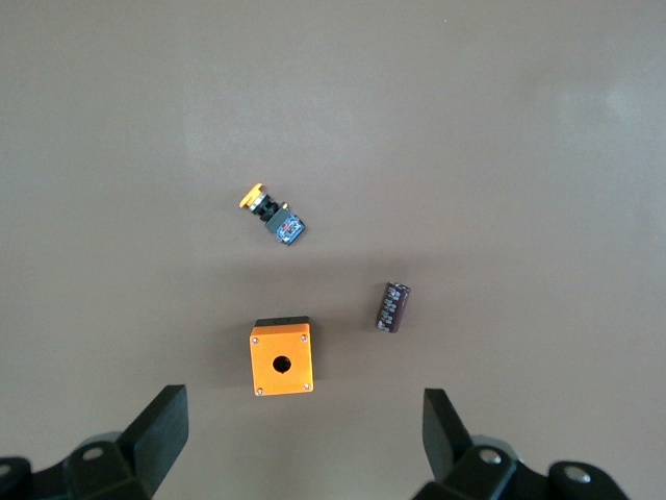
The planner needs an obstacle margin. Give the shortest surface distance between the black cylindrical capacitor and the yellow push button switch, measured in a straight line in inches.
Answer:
3.5
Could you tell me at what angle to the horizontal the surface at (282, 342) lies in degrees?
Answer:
4
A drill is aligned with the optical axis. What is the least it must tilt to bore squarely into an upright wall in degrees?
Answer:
80
